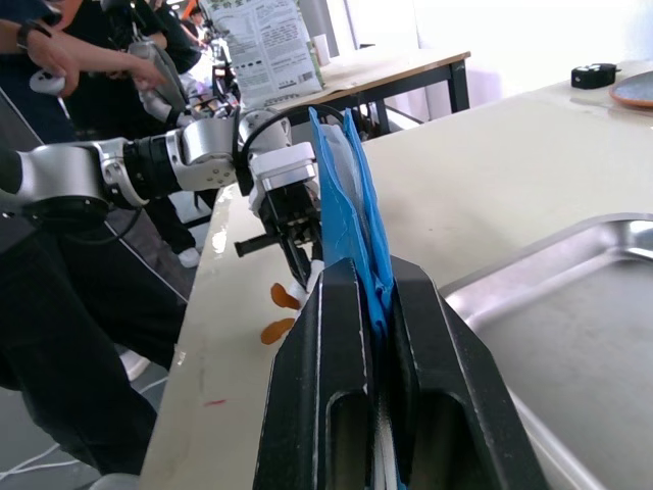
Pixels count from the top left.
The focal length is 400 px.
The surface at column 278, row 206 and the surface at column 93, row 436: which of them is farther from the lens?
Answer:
the surface at column 93, row 436
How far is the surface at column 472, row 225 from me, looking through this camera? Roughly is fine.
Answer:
approx. 16 in
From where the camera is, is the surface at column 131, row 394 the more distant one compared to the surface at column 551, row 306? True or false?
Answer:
true
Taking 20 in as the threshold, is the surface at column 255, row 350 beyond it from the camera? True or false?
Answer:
false
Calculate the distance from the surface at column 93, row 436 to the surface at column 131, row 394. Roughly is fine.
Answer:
approx. 4 in
